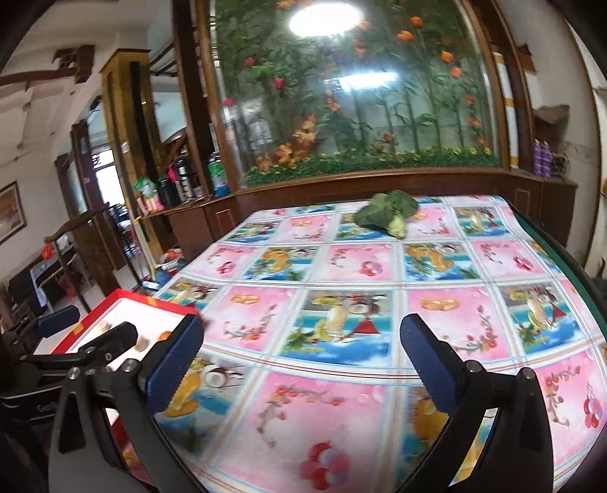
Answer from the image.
Roughly how far is the spot at (176, 368) from the spot at (348, 149) in the actual scene? Straight line: 53.8 inches.
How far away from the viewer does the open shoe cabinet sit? I can't tell, because I don't see any open shoe cabinet.
Find the depth of the green leafy vegetable. I'd estimate 17.2 inches.
closest to cam between the spot at (129, 118) and the spot at (211, 376)? The spot at (211, 376) is the nearer one.
